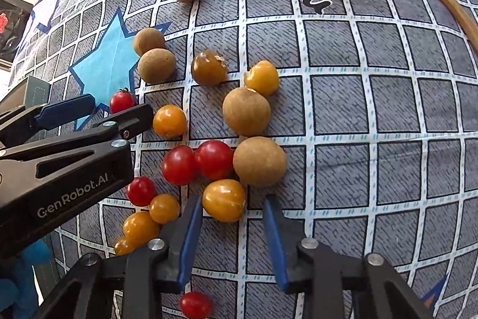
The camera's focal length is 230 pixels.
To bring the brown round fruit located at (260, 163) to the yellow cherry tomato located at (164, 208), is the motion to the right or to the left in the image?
Left
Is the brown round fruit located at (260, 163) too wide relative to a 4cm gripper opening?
No
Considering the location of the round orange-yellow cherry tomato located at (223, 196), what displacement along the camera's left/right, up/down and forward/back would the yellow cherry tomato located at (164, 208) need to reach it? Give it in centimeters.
3.7cm right, 1.2cm up and 1.6cm back
